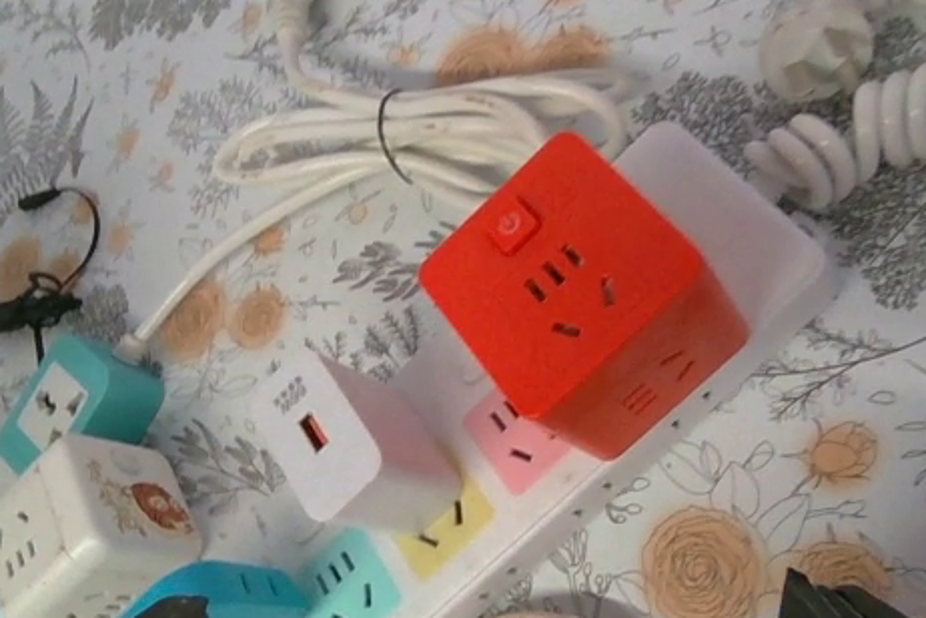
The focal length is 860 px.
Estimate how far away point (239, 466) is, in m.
0.363
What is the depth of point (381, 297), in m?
0.354
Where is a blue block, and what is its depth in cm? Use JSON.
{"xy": [255, 602], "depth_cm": 26.1}
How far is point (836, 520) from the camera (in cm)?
25.5
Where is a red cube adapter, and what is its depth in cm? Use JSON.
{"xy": [574, 287], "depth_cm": 21.5}
